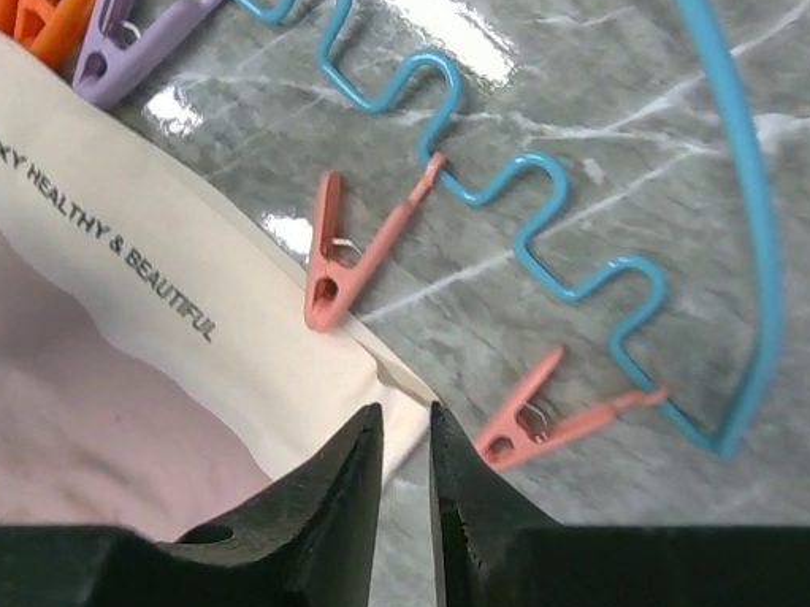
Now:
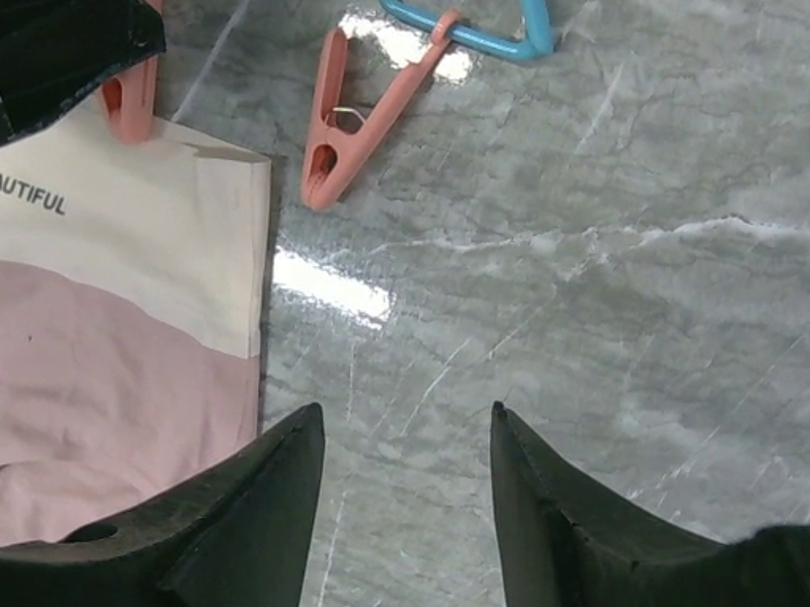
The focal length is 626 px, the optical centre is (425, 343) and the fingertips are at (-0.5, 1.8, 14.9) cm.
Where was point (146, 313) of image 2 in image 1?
[251, 454]
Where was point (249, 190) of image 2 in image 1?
[409, 425]
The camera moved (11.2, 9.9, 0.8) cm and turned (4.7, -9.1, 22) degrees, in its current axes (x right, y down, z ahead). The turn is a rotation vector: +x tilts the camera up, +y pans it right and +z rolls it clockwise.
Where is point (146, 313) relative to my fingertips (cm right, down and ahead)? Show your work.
Same point in image 1: (251, 454)
Lens distortion: small
With the camera's turn undone = (251, 454) rotated by (-4.7, 9.1, -22) degrees = (413, 542)
Shift in x = 413 - 146 = 267 px
Pixels from centre = 413 - 425 = -12 px
Depth = (focal length × move right - pixels from centre × move ahead) / shift = (626 × 11.2 - (-12) × 0.8) / 267 = (7011.2 - (-9.6)) / 267 = 7020.8 / 267 = 26.3 cm
Right of the camera = (x - centre x) × depth / focal length = (146 - 425) × 26.3 / 626 = -11.7 cm
Down from the camera = (y - centre y) × depth / focal length = (313 - 343) × 26.3 / 626 = -1.3 cm
From the fingertips = (right, down, depth) - fingertips = (-11.7, -1.3, 26.3) - (-0.5, 1.8, 14.9) = (-11.2, -3.1, 11.4) cm
If I closed now, would that point be between the fingertips? no
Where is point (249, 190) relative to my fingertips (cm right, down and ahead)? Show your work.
Same point in image 1: (409, 425)
Lens distortion: small
With the camera's turn undone = (409, 425) rotated by (-4.7, 9.1, -22) degrees = (550, 459)
Shift in x = 550 - 249 = 301 px
Pixels from centre = 550 - 425 = 125 px
Depth = (focal length × move right - pixels from centre × move ahead) / shift = (626 × 11.2 - 125 × 0.8) / 301 = (7011.2 - 100) / 301 = 6911.2 / 301 = 23.0 cm
Right of the camera = (x - centre x) × depth / focal length = (249 - 425) × 23.0 / 626 = -6.5 cm
Down from the camera = (y - centre y) × depth / focal length = (190 - 343) × 23.0 / 626 = -5.6 cm
From the fingertips = (right, down, depth) - fingertips = (-6.5, -5.6, 23.0) - (-0.5, 1.8, 14.9) = (-6.0, -7.4, 8.1) cm
If I closed now, would that point be between the fingertips? no
